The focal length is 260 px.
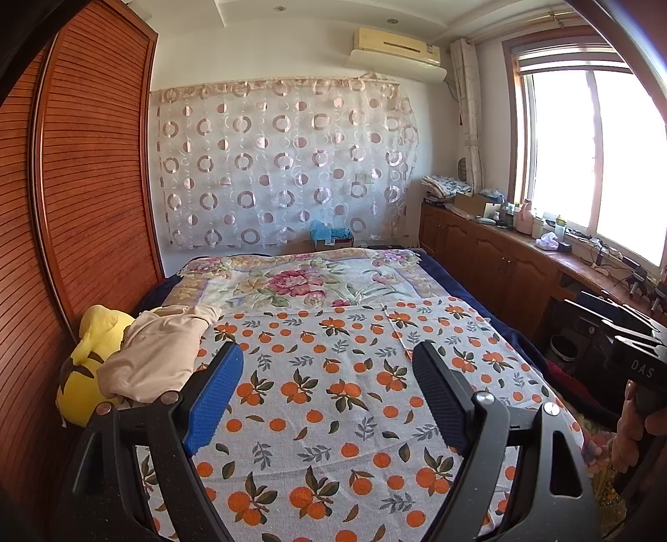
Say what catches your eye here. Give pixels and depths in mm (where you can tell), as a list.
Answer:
- yellow plush toy (90, 363)
- floral blanket (300, 284): 1146 mm
- orange-print cloth (334, 400): 300 mm
- crumpled beige garment (159, 355): 299 mm
- patterned curtain (284, 167): 1827 mm
- wooden slatted wardrobe (84, 209)

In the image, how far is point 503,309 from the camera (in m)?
1.296

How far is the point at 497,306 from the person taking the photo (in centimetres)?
134.9

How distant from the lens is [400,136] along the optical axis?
6.039 feet

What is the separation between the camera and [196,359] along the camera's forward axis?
349 millimetres

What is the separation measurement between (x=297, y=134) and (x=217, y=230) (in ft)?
3.241

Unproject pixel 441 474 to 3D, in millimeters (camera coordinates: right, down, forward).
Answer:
(120, 204, 193)

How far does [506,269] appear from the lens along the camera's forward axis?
49.84 inches

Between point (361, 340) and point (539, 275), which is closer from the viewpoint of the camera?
point (361, 340)

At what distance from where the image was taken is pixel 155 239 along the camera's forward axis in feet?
3.454

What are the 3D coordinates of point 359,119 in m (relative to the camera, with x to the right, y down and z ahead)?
(0.255, -1.276, 1.744)

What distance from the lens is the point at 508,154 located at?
1.416 metres

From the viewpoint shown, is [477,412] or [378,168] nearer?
[477,412]

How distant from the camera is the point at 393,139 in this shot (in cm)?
184.2

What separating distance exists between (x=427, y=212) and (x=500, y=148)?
34.54 inches

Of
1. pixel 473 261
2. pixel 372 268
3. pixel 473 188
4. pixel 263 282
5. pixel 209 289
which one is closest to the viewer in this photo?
pixel 209 289

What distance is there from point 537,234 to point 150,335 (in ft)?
6.130

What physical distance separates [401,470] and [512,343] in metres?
0.781
